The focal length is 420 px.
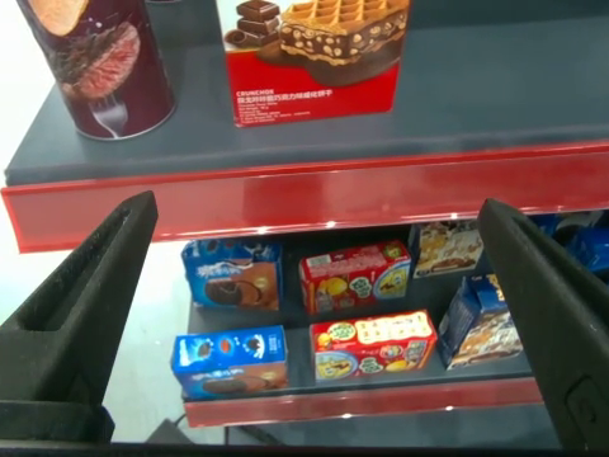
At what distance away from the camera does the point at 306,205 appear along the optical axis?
24.3 centimetres

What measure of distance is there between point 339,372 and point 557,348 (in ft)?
1.539

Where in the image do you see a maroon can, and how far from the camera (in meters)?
(94, 57), 0.211 meters

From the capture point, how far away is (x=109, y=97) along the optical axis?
0.228 meters

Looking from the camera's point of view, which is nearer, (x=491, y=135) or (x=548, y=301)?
(x=548, y=301)

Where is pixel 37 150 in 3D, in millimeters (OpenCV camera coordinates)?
(-162, -47, 242)

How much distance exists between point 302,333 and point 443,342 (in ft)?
0.626

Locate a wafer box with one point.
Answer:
(316, 57)

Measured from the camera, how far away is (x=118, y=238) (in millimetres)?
100

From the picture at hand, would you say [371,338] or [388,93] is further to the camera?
[371,338]

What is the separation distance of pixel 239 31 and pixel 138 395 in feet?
3.492

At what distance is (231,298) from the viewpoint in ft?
1.990

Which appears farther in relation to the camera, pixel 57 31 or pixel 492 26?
pixel 492 26

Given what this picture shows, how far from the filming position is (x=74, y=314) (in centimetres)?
8.0

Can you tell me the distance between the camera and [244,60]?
22.1 cm

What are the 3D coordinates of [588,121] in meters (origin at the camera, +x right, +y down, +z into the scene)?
(0.163, -0.062, 0.246)

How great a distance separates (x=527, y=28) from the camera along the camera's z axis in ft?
1.074

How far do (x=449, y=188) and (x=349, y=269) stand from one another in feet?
1.088

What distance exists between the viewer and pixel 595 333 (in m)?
0.081
